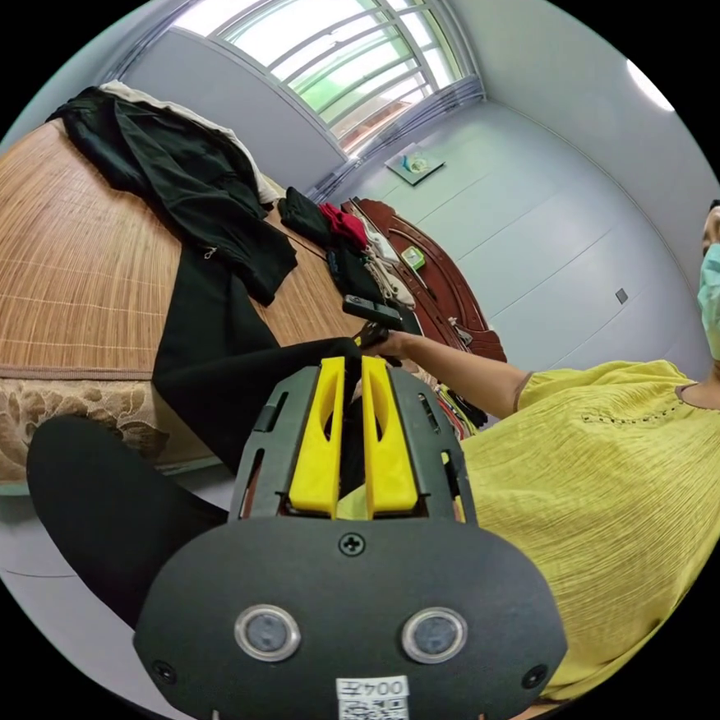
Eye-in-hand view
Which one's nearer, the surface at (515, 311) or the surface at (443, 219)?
the surface at (515, 311)
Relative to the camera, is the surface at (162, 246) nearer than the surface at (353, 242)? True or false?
true
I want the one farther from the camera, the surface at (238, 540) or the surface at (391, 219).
the surface at (391, 219)
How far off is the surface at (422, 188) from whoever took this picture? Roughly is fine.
239 centimeters
